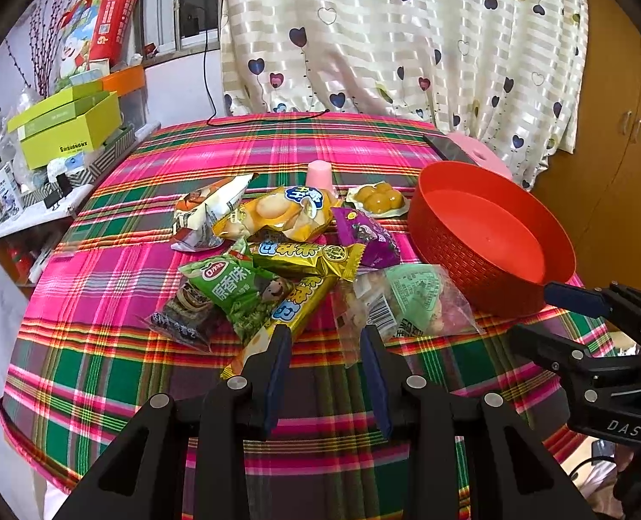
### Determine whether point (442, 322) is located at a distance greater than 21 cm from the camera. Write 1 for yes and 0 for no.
0

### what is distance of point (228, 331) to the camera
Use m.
Around 0.189 m

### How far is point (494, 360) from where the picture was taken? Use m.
Around 0.174 m

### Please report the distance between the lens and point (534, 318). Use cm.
Around 20.1 cm

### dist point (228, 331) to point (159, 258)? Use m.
Around 0.121 m

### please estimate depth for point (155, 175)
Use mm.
Around 357 mm

